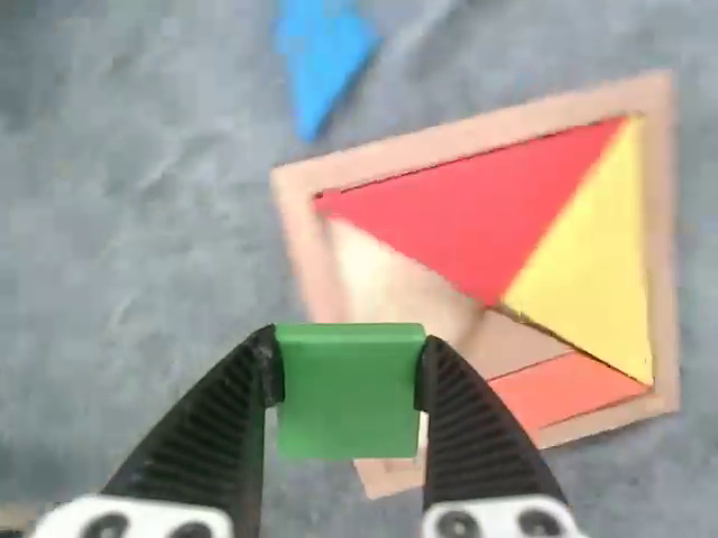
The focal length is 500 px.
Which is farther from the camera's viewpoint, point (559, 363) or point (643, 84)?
point (559, 363)

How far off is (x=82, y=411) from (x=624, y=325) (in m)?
0.19

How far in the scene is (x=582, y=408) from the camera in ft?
0.60

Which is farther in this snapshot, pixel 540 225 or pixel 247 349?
pixel 540 225

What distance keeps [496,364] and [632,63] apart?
0.344 ft

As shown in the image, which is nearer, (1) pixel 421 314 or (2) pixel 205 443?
(2) pixel 205 443

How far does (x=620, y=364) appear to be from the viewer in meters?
0.18

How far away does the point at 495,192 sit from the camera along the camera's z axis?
0.15 metres

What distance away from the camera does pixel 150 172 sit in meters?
0.15

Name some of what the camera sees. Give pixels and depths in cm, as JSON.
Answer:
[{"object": "square wooden tray", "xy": [297, 240], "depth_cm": 15.4}, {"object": "green square block", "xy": [351, 392], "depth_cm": 12.5}]

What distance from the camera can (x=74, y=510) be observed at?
0.07m

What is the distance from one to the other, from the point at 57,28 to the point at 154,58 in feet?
0.09

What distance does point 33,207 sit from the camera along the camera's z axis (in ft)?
0.50

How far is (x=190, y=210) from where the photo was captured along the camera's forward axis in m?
0.16

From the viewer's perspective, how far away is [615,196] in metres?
0.16

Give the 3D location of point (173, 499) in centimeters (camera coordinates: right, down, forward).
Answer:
(-3.0, 3.5, 7.6)

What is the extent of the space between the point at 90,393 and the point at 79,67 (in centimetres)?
10.4

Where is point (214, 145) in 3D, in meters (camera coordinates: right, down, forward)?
(-0.047, -0.037, 0.152)
